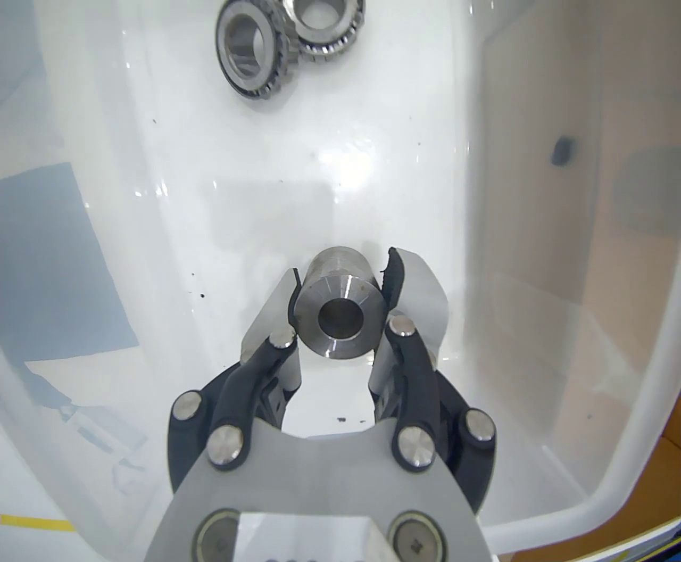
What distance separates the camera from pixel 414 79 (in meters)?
0.121

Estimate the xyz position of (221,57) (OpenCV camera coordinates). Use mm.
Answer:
(-47, -92, 105)

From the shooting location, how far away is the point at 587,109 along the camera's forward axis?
0.070m

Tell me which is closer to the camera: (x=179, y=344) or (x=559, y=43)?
(x=559, y=43)

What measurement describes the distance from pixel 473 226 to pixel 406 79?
0.273ft

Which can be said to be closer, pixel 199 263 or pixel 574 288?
pixel 574 288

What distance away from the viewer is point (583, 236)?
0.257ft

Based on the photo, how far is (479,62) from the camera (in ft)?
0.373

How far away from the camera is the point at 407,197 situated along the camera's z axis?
0.138 metres

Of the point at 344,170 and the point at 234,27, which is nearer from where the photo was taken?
the point at 234,27

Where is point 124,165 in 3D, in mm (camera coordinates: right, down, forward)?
(-112, -58, 134)

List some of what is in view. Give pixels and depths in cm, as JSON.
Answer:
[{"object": "steel bushing", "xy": [338, 314], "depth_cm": 10.1}, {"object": "tray floor", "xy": [298, 175], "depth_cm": 13.6}]

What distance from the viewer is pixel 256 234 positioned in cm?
14.6

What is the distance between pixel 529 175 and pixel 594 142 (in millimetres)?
28

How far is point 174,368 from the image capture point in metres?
0.173

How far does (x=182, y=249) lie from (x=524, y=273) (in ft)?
0.583

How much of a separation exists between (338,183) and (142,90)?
0.111m

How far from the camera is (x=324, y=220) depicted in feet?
0.470
